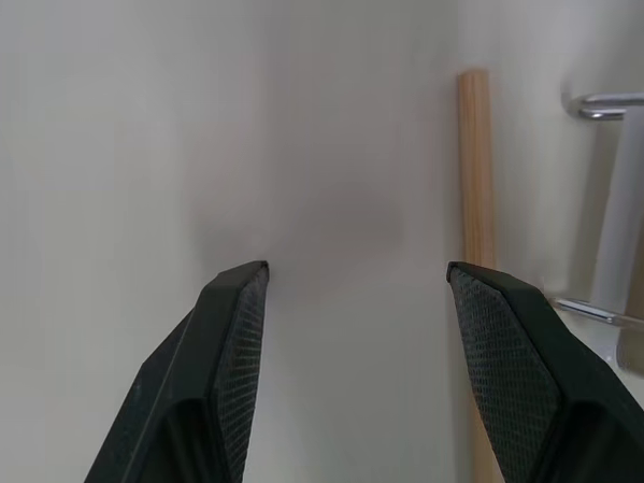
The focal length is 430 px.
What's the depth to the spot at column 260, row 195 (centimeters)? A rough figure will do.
11 cm.
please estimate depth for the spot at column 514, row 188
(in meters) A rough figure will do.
Roughly 0.12 m from the viewpoint.
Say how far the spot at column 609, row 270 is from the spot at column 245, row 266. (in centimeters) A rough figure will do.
Roughly 9 cm in a straight line.
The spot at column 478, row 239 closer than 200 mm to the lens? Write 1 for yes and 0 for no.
1
